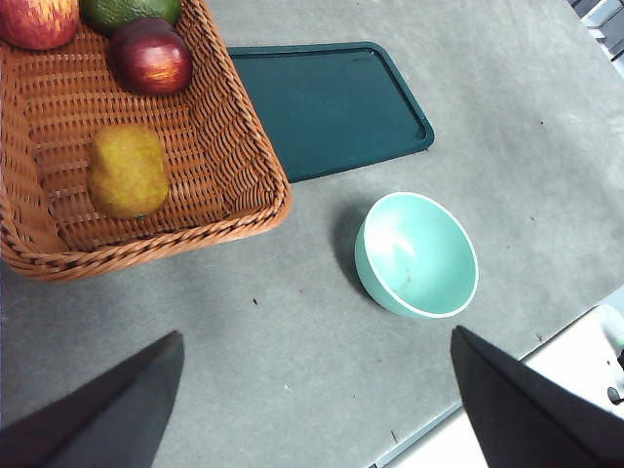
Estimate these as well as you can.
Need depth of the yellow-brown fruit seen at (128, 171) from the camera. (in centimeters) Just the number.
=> 30.6
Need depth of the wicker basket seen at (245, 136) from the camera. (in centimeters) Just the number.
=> 36.7
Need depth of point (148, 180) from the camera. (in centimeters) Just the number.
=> 31.3
